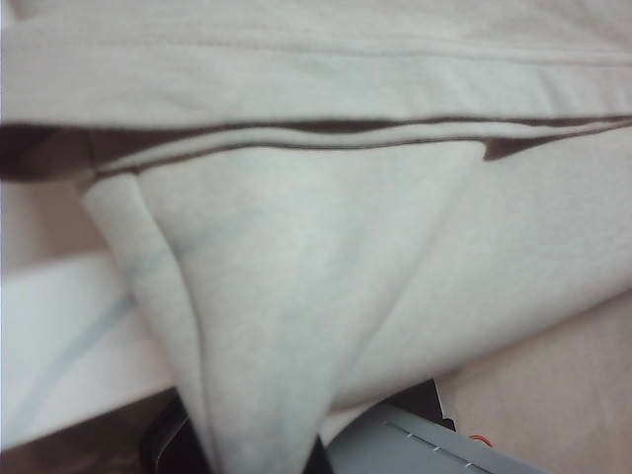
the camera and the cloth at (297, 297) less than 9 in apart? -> Yes
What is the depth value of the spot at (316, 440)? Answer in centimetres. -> 8.3 cm
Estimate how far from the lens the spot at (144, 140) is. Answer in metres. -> 0.111 m
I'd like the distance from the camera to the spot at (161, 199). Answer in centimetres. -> 11.0 cm
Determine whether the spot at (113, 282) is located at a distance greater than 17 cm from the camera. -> No
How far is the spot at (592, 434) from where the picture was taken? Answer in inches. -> 44.5 in
